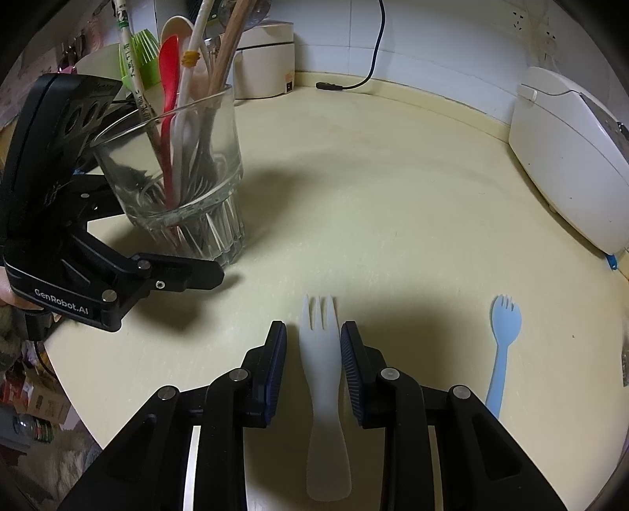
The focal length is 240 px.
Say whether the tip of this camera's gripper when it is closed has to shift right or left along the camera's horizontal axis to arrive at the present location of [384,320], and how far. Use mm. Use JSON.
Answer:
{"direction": "right", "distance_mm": 42}

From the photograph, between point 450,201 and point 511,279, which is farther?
point 450,201

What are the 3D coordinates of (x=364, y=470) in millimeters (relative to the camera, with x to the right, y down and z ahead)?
(26, 99, 87)

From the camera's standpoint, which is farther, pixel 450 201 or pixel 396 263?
pixel 450 201

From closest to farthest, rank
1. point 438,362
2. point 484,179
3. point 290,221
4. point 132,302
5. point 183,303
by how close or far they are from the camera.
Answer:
1. point 132,302
2. point 438,362
3. point 183,303
4. point 290,221
5. point 484,179

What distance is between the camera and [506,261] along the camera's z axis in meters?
0.163

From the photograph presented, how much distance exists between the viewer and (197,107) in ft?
0.281

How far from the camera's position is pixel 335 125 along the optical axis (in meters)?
0.323

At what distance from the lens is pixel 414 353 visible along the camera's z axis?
124 mm

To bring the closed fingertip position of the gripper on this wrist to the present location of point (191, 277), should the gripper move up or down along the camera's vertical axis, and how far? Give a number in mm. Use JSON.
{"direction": "up", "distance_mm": 31}

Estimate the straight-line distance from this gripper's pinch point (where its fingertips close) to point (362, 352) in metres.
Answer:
0.042

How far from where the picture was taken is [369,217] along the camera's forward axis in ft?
0.631

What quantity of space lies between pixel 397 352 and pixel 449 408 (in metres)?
0.064

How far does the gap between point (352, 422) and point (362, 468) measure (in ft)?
0.087

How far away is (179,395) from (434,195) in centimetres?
25.4

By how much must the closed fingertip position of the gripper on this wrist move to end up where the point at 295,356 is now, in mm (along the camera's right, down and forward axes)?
(-10, 11, -3)

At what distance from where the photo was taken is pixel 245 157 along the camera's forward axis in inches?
10.33

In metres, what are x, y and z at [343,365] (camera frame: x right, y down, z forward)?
(0.017, 0.051, 0.121)

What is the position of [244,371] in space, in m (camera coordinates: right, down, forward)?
(-0.024, 0.037, 0.079)

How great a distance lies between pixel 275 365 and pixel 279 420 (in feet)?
0.138

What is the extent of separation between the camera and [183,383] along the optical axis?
0.114 metres

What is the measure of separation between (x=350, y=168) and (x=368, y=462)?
25.2 cm

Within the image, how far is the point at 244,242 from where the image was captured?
17.8 cm

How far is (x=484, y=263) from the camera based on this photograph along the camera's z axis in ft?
0.532

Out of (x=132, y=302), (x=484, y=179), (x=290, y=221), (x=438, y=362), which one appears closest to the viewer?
(x=132, y=302)

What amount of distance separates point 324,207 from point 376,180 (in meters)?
0.071
